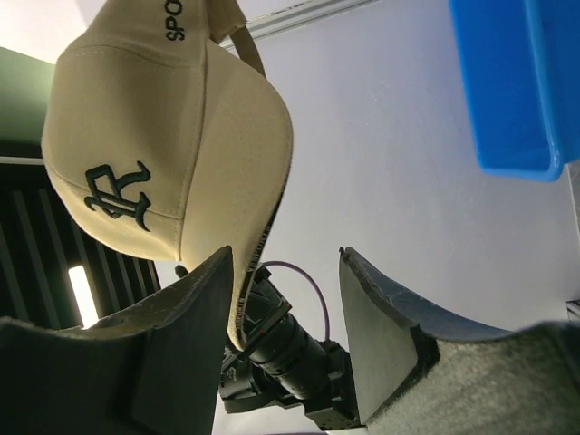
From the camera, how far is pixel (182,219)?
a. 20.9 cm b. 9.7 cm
a. 20.9 cm
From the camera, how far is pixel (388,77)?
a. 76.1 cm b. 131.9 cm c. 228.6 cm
a. 76.1 cm
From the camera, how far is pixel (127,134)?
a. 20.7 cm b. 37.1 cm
a. 20.7 cm
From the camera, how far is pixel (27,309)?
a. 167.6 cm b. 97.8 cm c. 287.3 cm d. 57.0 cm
a. 167.6 cm
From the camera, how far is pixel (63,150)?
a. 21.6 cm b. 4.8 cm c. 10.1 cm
a. 21.6 cm
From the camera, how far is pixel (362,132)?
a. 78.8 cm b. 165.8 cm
a. 78.8 cm
